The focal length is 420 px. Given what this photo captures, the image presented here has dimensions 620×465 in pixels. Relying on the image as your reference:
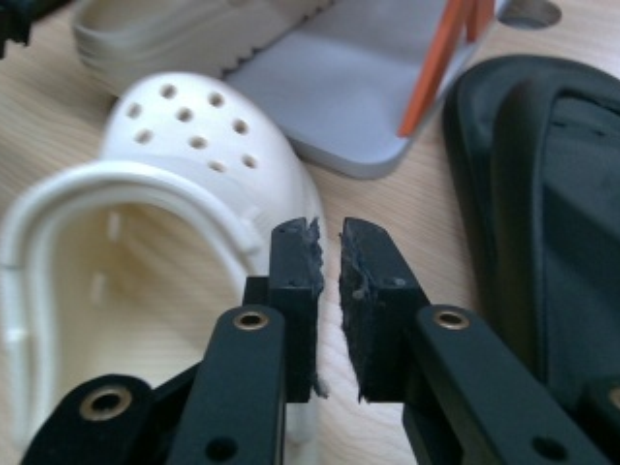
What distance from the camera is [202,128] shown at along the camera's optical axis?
17.8cm

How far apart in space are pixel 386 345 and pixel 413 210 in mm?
163

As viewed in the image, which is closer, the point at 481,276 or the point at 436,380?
the point at 436,380

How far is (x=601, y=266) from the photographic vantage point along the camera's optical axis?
7.09 inches

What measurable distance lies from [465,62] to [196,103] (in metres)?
0.202

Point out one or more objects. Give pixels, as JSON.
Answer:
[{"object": "clog", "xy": [173, 183]}]

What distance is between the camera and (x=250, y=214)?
0.458 feet

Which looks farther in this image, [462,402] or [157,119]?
[157,119]

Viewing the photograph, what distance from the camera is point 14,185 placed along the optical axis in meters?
0.262

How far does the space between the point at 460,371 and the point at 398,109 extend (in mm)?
226

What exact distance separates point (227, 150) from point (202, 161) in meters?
0.012

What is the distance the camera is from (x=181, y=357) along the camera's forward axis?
0.623ft

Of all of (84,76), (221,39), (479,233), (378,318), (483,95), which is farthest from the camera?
(84,76)

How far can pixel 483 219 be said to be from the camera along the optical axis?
19.8cm

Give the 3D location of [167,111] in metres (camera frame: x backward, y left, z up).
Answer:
(-0.179, 0.062, 0.052)

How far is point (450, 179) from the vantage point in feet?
0.793

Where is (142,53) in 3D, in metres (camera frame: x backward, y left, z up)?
(-0.240, 0.098, 0.105)

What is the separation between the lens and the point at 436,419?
69 mm
